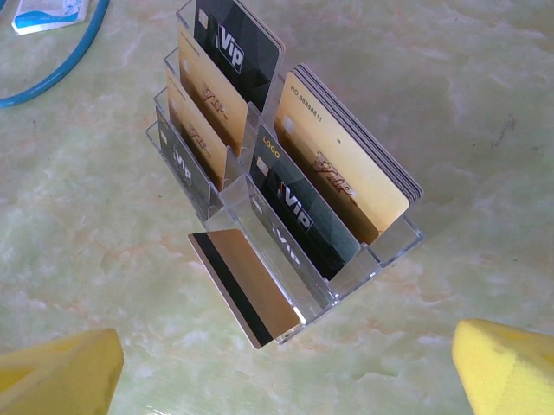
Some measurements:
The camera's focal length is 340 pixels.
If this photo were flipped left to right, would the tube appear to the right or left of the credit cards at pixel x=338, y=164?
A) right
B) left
A)
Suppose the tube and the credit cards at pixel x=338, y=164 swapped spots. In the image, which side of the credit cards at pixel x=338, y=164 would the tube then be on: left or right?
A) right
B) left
A)
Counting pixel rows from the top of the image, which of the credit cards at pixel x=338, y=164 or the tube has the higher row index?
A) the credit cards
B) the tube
A)
